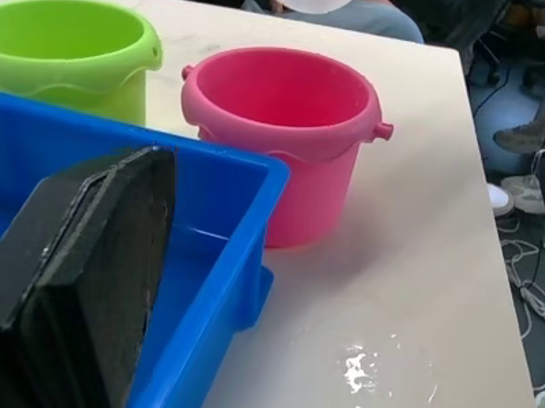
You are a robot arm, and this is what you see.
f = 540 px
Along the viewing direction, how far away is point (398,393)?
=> 10.3 inches.
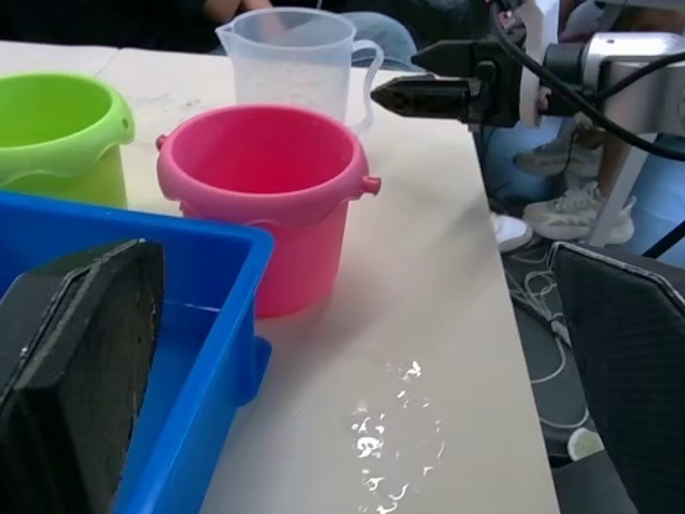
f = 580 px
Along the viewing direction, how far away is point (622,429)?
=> 3.1 inches.
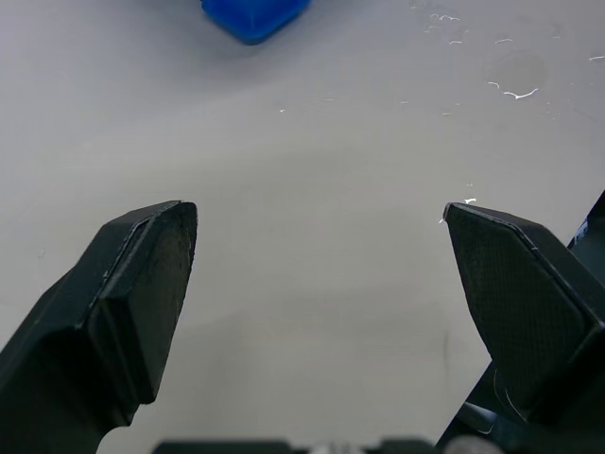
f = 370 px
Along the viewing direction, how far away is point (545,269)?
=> 2.5 inches.
